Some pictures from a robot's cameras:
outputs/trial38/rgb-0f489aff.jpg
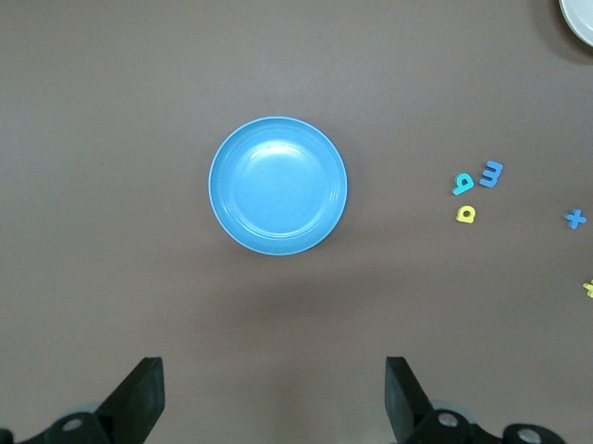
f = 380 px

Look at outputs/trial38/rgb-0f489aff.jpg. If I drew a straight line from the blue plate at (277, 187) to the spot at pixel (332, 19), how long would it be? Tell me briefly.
~242 mm
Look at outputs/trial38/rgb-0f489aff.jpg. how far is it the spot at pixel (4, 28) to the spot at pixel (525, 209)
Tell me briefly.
About 789 mm apart.
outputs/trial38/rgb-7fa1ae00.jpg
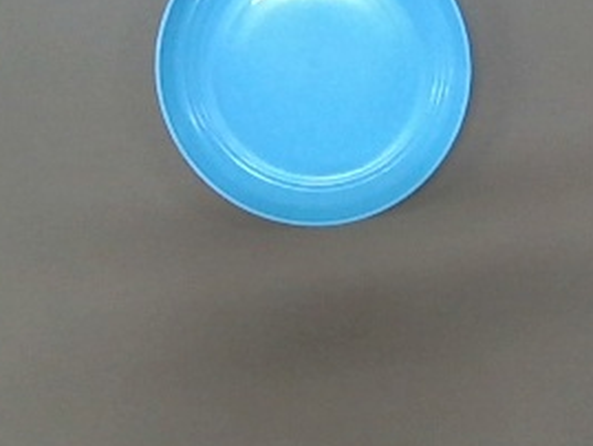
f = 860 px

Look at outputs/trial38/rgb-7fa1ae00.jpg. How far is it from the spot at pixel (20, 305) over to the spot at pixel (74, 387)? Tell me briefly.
Estimated: 68 mm.
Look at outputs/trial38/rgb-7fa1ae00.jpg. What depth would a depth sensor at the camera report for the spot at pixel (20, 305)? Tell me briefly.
Approximately 608 mm.
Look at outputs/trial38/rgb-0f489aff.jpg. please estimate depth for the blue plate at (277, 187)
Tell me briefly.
Looks like 550 mm.
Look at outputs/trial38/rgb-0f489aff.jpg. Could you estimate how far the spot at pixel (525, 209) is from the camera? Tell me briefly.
That's 560 mm.
